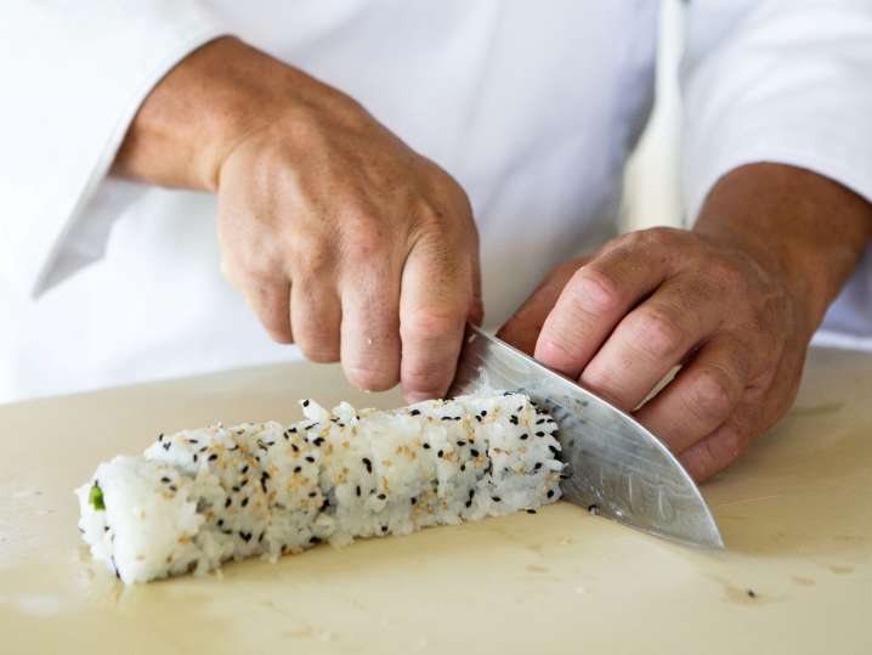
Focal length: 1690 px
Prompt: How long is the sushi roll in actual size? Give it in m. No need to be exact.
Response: Approximately 0.17 m.

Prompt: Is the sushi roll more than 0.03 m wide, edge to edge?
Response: yes

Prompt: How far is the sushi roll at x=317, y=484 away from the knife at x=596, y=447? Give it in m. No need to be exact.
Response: 0.11 m or so.

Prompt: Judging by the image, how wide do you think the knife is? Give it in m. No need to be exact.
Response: I'd put it at 0.04 m.

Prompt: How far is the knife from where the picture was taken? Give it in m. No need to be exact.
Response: Maybe 0.63 m.

